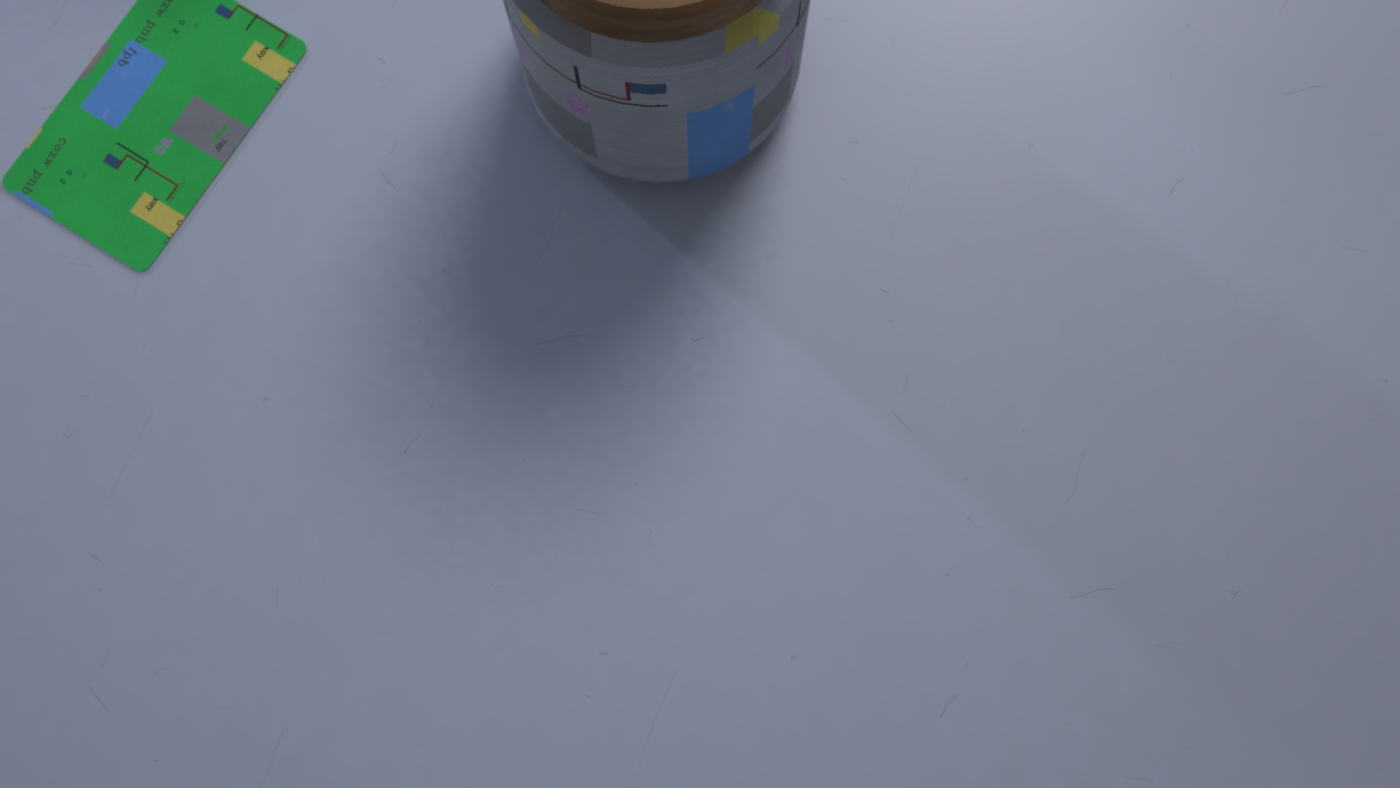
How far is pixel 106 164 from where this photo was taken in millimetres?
433

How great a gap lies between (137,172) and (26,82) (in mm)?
47

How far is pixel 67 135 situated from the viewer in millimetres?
435

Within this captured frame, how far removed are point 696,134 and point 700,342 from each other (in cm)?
6.2

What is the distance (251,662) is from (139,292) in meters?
0.115

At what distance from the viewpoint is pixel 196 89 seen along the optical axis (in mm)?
438

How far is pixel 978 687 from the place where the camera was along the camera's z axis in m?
0.401

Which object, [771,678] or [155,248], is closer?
[771,678]

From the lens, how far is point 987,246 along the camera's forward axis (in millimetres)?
428

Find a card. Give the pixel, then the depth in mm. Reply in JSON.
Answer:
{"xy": [153, 122], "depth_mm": 436}

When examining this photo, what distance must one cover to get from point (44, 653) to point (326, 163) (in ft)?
0.530

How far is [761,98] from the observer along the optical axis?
0.394 metres

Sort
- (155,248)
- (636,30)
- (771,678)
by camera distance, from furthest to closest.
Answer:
(155,248) > (771,678) > (636,30)

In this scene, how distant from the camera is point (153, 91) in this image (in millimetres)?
438

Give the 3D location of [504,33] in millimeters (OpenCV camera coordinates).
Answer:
(-60, -111, 442)

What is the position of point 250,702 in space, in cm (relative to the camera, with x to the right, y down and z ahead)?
(-12.5, 8.6, 40.0)

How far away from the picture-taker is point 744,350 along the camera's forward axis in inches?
16.58

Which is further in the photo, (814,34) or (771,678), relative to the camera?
(814,34)
